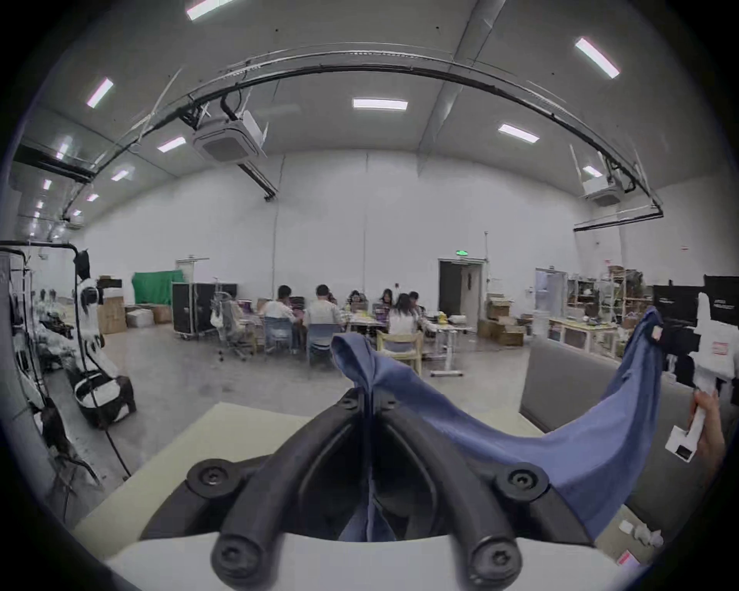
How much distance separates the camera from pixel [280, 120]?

approx. 4.13 m

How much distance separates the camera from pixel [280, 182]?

approx. 5.73 m

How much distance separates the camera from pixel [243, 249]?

approx. 5.79 m

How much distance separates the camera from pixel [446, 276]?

approx. 6.65 m

